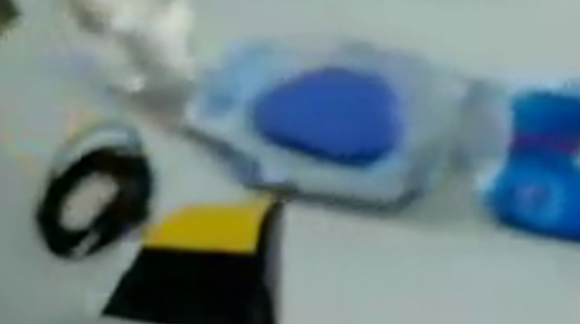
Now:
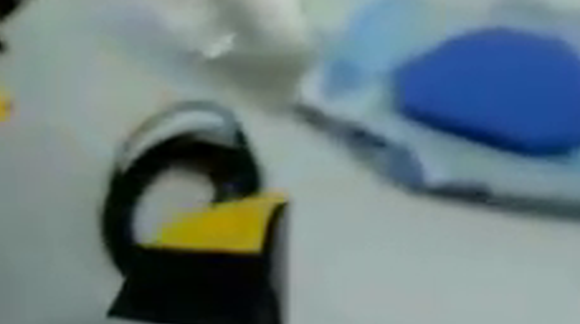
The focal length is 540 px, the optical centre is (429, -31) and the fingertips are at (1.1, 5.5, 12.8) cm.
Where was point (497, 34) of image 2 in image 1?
[333, 72]
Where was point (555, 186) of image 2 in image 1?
[353, 187]
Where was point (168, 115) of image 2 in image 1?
[89, 132]
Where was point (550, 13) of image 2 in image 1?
[378, 55]
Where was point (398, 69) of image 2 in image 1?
[258, 98]
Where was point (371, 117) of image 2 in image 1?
[234, 135]
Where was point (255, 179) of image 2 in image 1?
[149, 183]
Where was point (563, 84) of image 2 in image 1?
[376, 111]
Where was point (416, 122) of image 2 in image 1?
[266, 139]
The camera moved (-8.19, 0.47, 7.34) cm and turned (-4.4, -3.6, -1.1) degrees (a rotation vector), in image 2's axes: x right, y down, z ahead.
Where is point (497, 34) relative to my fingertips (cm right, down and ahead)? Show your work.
Match in image 1: (333, 72)
Lens distortion: small
Without the rotation = (333, 72) rotated by (4.4, 3.6, 1.1) degrees = (367, 27)
Shift in x = 367 - 497 = -130 px
Pixels from centre = 367 - 429 = -62 px
Depth = (focal length * move right - pixels from centre * move ahead) / shift = (540 * (-8.19) - (-62) * 7.34) / (-130) = (-4422.6 - (-455.08)) / (-130) = -3967.52 / (-130) = 30.5 cm
Right of the camera = (x - centre x) * depth / focal length = (497 - 429) * 30.5 / 540 = 3.8 cm
Down from the camera = (y - centre y) * depth / focal length = (34 - (-31)) * 30.5 / 540 = 3.7 cm
Offset = (right, down, depth) - fingertips = (3.8, 3.7, 30.5) - (1.1, 5.5, 12.8) = (2.7, -1.8, 17.7) cm
Between the fingers? no
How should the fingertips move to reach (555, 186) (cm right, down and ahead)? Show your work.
Match in image 1: (353, 187)
Lens distortion: too large to triangulate
Depth ≈ 21.3 cm
Right of the camera ≈ 5.4 cm
Down from the camera ≈ 9.3 cm
Offset = (right, down, depth) - fingertips = (5.4, 9.3, 21.3) - (1.1, 5.5, 12.8) = (4.3, 3.8, 8.5) cm
Between the fingers? no
